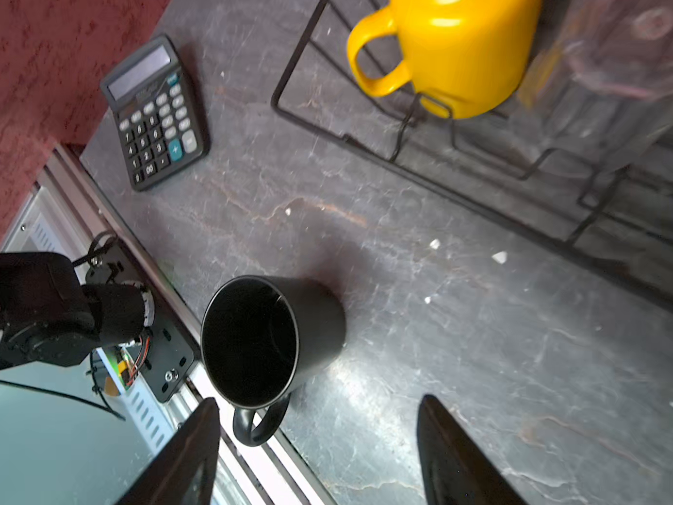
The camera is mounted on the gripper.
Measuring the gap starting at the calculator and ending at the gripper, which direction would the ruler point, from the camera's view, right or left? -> right
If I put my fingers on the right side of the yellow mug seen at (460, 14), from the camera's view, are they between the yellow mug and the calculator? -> no
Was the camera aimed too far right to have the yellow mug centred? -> no
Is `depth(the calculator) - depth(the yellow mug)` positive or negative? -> positive
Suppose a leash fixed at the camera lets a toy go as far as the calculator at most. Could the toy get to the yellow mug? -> yes
